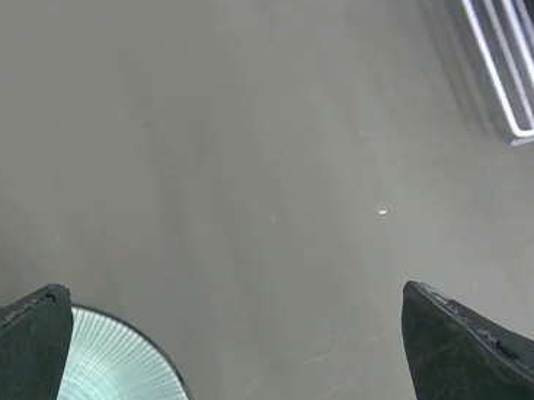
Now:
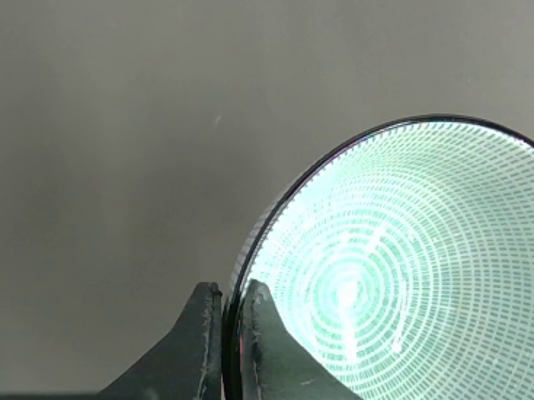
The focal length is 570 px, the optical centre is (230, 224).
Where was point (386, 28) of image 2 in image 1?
[201, 127]
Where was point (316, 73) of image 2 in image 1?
[145, 178]
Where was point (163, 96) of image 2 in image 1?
[6, 228]
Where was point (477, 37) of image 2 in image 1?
[286, 116]
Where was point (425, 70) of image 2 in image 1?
[245, 154]
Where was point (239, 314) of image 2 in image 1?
on the gripper
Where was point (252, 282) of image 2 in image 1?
moved
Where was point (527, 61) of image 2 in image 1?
[336, 127]
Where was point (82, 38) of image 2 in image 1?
out of view
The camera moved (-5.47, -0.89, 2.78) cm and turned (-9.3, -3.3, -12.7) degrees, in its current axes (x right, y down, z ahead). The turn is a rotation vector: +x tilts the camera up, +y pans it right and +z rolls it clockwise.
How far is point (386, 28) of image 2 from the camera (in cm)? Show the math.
In image 1: (201, 127)
Lens distortion: small
Corrected for the turn = (201, 127) rotated by (9.3, 3.3, 12.7) degrees = (267, 28)
Shift in x = 267 - 386 = -119 px
Pixels from centre = 267 - 230 = 37 px
Depth = (focal length * move right - pixels from centre * move ahead) / shift = (570 * (-5.47) - 37 * 2.78) / (-119) = (-3117.9 - 102.86) / (-119) = -3220.76 / (-119) = 27.1 cm
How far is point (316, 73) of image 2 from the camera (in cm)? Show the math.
In image 1: (145, 178)
Lens distortion: small
Corrected for the turn = (145, 178) rotated by (9.3, 3.3, 12.7) degrees = (199, 70)
Shift in x = 199 - 316 = -117 px
Pixels from centre = 199 - 230 = -31 px
Depth = (focal length * move right - pixels from centre * move ahead) / shift = (570 * (-5.47) - (-31) * 2.78) / (-117) = (-3117.9 - (-86.18)) / (-117) = -3031.72 / (-117) = 25.9 cm
